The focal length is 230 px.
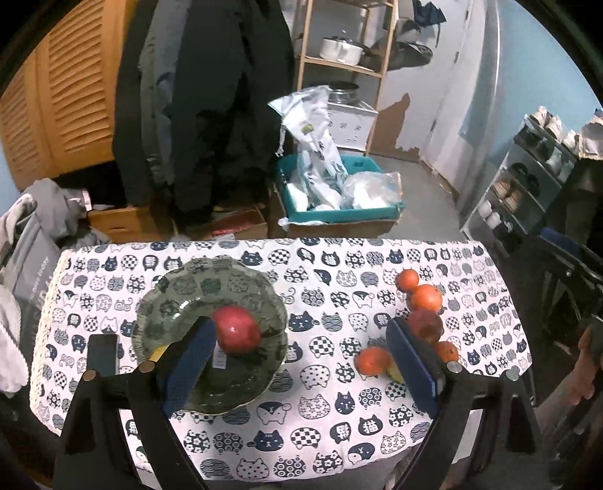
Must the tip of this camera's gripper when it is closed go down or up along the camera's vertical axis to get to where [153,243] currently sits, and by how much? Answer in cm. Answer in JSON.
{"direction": "up", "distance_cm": 5.6}

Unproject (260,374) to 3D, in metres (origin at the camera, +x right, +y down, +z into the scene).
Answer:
(-0.058, 0.176, 0.303)

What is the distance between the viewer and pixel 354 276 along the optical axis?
0.439 m

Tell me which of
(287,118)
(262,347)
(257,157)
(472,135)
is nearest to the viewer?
(262,347)

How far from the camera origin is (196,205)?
57.0 cm

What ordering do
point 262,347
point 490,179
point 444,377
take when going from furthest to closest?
point 490,179, point 262,347, point 444,377

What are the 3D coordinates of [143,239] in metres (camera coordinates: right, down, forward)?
(-0.627, -0.059, 0.774)

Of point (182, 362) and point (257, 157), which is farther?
point (257, 157)

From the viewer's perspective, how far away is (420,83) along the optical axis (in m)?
1.198

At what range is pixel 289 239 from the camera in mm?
450

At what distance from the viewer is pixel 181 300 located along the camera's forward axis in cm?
36.7

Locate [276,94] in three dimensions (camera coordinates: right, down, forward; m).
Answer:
(-0.060, -0.415, 0.497)

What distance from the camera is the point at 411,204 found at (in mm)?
1322

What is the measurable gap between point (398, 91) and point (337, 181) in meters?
1.320

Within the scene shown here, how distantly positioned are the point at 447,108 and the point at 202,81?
1864 millimetres

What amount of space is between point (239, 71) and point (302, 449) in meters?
0.723

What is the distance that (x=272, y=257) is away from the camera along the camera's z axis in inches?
16.83

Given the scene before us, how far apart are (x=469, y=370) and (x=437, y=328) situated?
15.2cm

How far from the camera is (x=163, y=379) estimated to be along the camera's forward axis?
61 mm

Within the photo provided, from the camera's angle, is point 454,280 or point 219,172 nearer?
point 454,280

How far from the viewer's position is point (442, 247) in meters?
0.507

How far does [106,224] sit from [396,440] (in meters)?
1.086

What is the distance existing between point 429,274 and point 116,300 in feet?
2.182

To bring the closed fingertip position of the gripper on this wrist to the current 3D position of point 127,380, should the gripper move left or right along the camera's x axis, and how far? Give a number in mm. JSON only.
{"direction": "left", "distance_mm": 61}

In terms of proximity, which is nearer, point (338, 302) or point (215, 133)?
point (338, 302)

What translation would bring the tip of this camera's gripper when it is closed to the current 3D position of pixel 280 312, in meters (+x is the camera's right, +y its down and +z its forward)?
(-0.028, 0.050, 0.202)

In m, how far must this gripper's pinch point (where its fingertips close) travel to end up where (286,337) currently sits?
0.218
